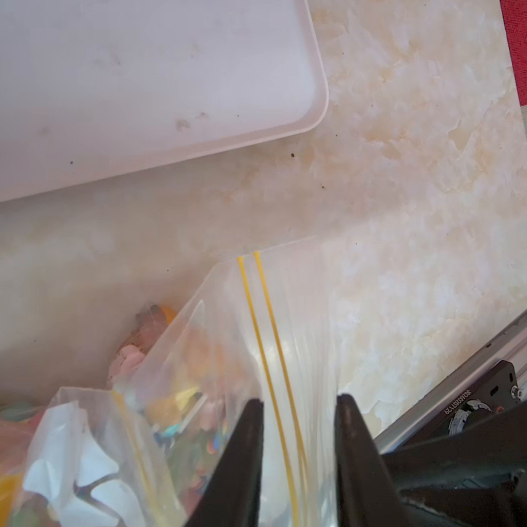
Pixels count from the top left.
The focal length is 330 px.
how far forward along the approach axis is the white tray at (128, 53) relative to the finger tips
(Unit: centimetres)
18.4 centimeters

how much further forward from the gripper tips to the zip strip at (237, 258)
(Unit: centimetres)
15.5 centimeters

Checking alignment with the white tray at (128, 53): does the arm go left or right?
left

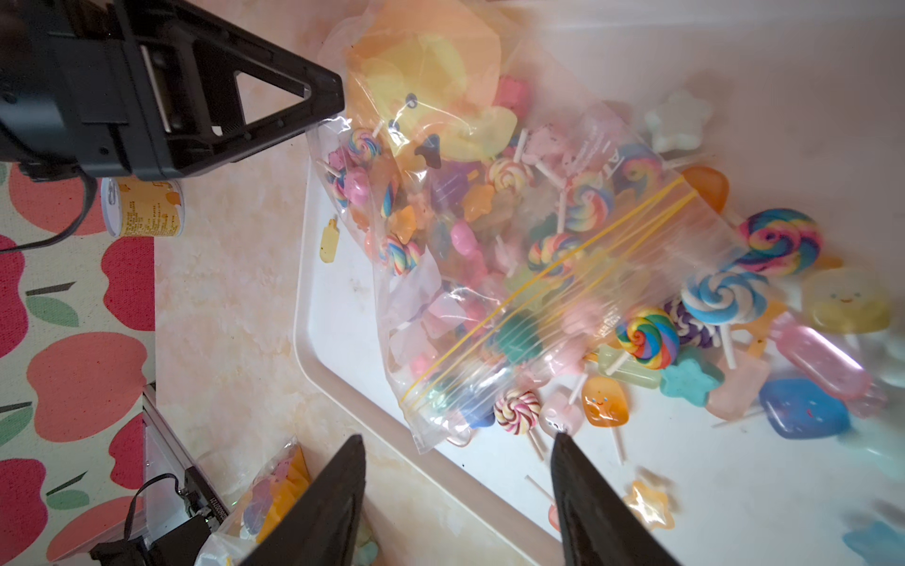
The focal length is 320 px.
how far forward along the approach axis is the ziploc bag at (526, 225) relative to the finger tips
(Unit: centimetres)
9.0 centimeters

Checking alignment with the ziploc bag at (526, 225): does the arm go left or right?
right

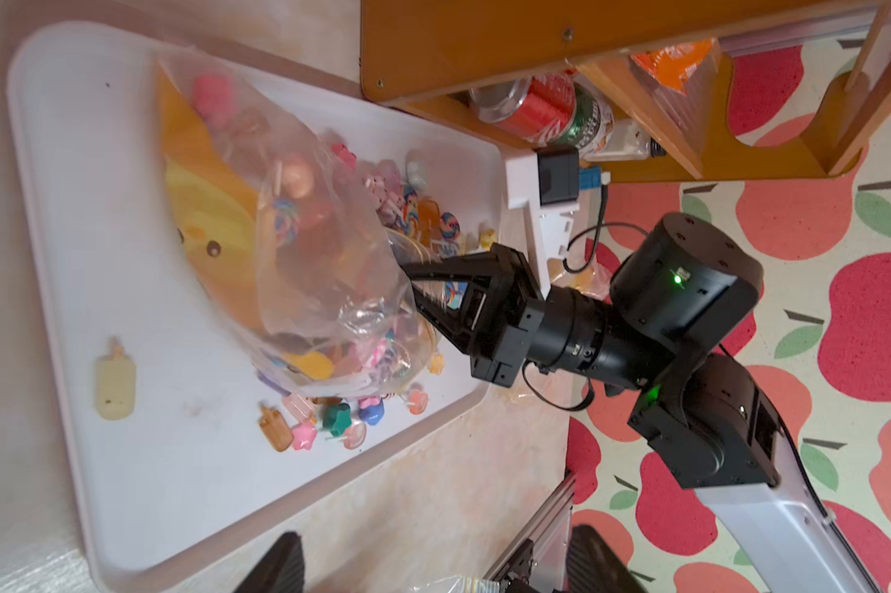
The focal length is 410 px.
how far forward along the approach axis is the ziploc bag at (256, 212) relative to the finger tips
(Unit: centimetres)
12.9 centimeters

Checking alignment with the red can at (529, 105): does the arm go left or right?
right

